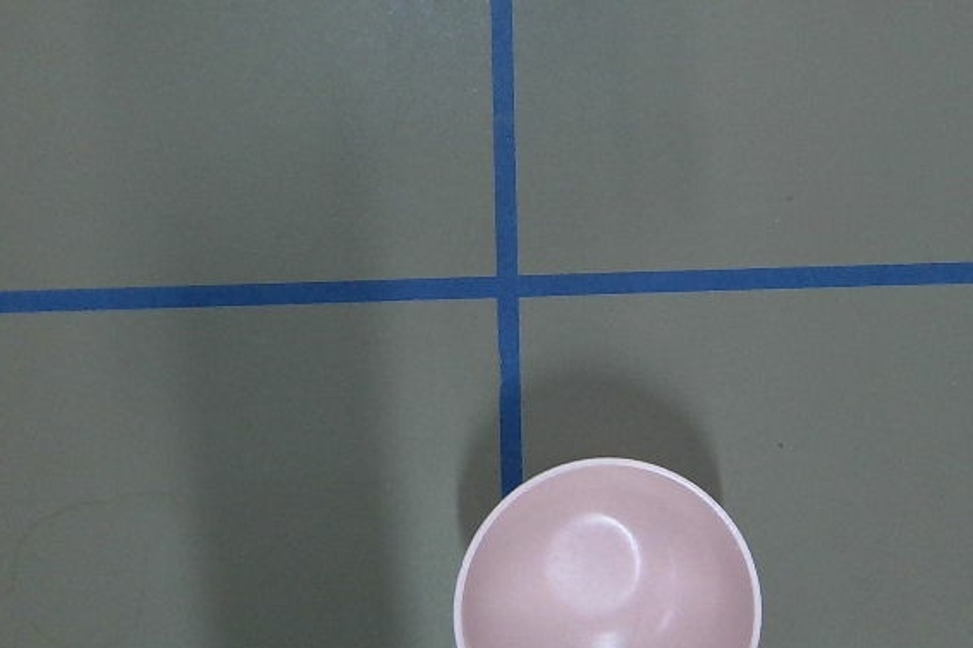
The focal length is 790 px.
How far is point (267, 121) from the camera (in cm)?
37.4
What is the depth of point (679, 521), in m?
0.344
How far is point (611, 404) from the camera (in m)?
0.377
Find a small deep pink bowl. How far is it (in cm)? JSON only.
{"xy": [611, 593], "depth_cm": 36.7}
